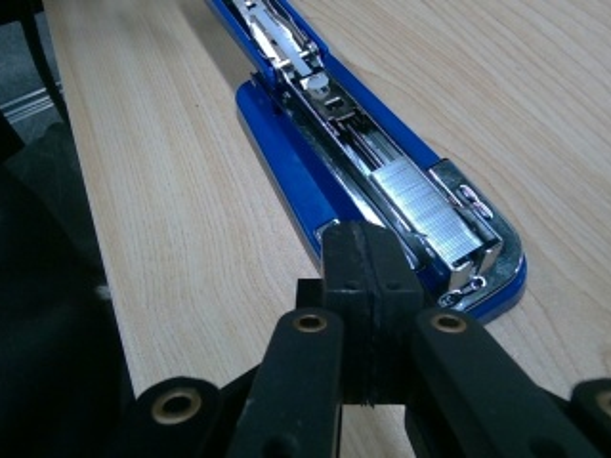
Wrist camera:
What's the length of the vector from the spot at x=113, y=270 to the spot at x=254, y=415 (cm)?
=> My estimate is 12.6 cm.
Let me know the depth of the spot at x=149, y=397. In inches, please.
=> Approximately 2.3 in.
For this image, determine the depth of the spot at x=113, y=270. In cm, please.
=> Roughly 15.8 cm from the viewpoint.
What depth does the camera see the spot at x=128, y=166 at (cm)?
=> About 18.3 cm.
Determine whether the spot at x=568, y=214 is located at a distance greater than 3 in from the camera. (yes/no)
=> yes
